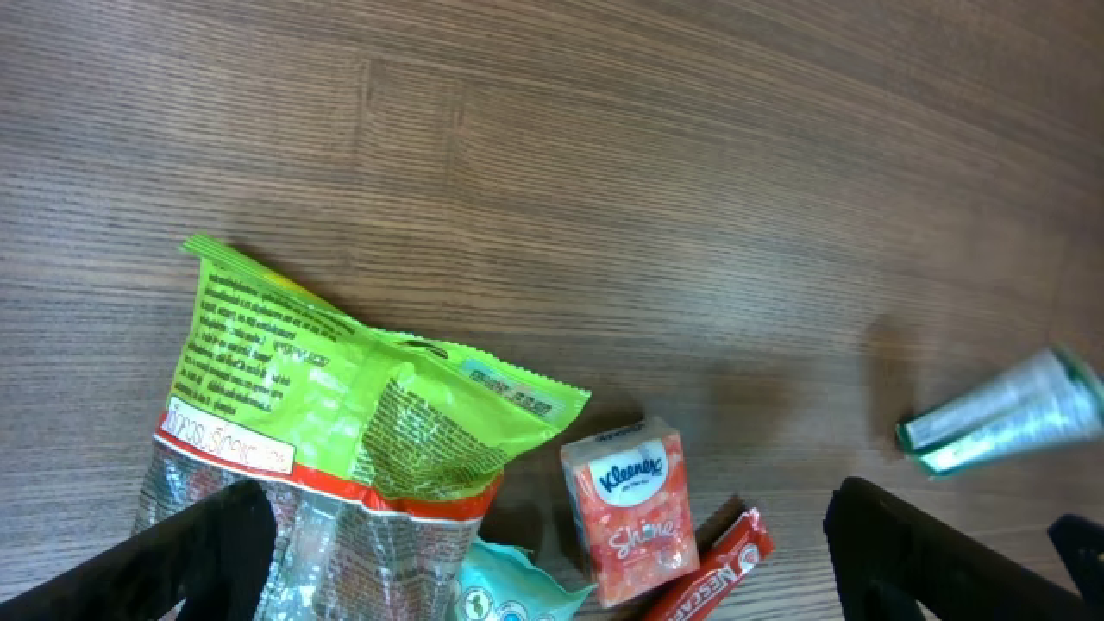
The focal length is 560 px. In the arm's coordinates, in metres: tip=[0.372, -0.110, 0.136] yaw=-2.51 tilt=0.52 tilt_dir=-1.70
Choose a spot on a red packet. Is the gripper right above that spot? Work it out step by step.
Red packet: pixel (623, 464)
Going straight down, the gripper lands at: (436, 380)
Gap right in the picture ≈ 0.082 m
Gap up in the picture ≈ -0.045 m
Picture right, in the arm's axes = (cos(yaw), sin(yaw)) = (cos(-2.51), sin(-2.51)) = (-0.807, -0.590)
Picture up, in the arm's axes = (-sin(yaw), cos(yaw)) = (0.590, -0.807)
Move = gap right * picture right + gap up * picture up = 0.082 * (-0.807, -0.590) + (-0.045) * (0.590, -0.807) = (-0.093, -0.012) m
New position = tip + move = (0.372, -0.110) + (-0.093, -0.012) = (0.279, -0.122) m
Length of the move = sqrt((-0.093)^2 + (-0.012)^2) = 0.094 m
Lined up (within 0.02 m)? 0.094 >= 0.02, so no
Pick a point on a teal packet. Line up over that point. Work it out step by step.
Teal packet: pixel (508, 592)
Going straight down, the gripper lands at: (436, 380)
Gap right in the picture ≈ 0.031 m
Gap up in the picture ≈ -0.095 m
Picture right, in the arm's axes = (cos(yaw), sin(yaw)) = (cos(-2.51), sin(-2.51)) = (-0.807, -0.590)
Picture up, in the arm's axes = (-sin(yaw), cos(yaw)) = (0.590, -0.807)
Move = gap right * picture right + gap up * picture up = 0.031 * (-0.807, -0.590) + (-0.095) * (0.590, -0.807) = (-0.081, 0.058) m
New position = tip + move = (0.372, -0.110) + (-0.081, 0.058) = (0.291, -0.052) m
Length of the move = sqrt((-0.081)^2 + 0.058^2) = 0.100 m
Already lined up (within 0.02 m)? 0.100 >= 0.02, so no
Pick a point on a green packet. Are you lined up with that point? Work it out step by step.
Green packet: pixel (373, 414)
Going straight down, the gripper lands at: (436, 380)
Gap right in the picture ≈ -0.021 m
Gap up in the picture ≈ -0.009 m
Picture right, in the arm's axes = (cos(yaw), sin(yaw)) = (cos(-2.51), sin(-2.51)) = (-0.807, -0.590)
Picture up, in the arm's axes = (-sin(yaw), cos(yaw)) = (0.590, -0.807)
Move = gap right * picture right + gap up * picture up = -0.021 * (-0.807, -0.590) + (-0.009) * (0.590, -0.807) = (0.012, 0.020) m
New position = tip + move = (0.372, -0.110) + (0.012, 0.020) = (0.384, -0.090) m
Length of the move = sqrt(0.012^2 + 0.020^2) = 0.023 m
Lined up (within 0.02 m)? 0.023 >= 0.02, so no
